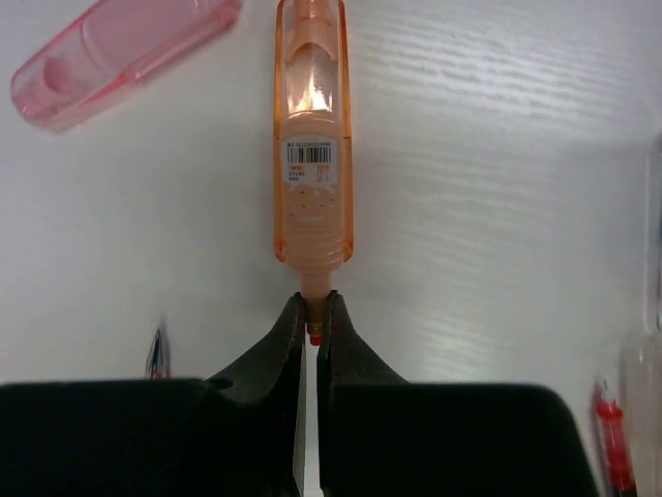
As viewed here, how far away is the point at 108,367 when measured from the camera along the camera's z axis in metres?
0.17

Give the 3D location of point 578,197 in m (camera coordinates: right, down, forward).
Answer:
(0.087, -0.019, 0.143)

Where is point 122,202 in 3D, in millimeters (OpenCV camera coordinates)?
(-79, -18, 153)

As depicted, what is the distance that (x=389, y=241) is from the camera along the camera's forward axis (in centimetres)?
15.1

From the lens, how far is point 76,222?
0.16 metres

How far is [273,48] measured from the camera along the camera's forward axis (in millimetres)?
136

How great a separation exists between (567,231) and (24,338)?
22.1 cm

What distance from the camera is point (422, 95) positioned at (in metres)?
0.14

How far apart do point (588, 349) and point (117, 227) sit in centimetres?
18.8

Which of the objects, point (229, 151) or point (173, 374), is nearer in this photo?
point (229, 151)

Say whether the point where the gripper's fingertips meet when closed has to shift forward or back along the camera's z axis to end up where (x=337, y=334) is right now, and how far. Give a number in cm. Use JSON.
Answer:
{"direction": "back", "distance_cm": 4.6}

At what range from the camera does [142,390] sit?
34mm

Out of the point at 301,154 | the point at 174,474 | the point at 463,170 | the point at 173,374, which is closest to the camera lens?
the point at 174,474

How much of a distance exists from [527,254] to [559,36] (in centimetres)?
7.3

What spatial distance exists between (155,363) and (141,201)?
0.07m

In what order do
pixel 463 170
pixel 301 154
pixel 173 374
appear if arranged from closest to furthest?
1. pixel 301 154
2. pixel 463 170
3. pixel 173 374

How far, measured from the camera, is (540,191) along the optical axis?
0.14 meters

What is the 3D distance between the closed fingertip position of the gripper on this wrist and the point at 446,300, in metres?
0.05

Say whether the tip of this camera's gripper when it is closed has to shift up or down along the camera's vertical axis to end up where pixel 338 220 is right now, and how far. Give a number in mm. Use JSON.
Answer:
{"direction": "up", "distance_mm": 29}

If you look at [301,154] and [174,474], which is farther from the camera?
[301,154]

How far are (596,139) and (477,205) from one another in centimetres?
4.5

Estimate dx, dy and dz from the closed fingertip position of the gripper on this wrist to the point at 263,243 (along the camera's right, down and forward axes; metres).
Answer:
(-0.021, -0.022, 0.005)

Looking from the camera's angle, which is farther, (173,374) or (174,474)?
(173,374)

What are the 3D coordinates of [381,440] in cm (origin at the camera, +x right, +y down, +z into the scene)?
(0.4, 1.4, 3.1)

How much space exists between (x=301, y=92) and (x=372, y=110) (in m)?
0.03

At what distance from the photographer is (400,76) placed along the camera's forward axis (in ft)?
0.45

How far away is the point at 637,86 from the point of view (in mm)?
132
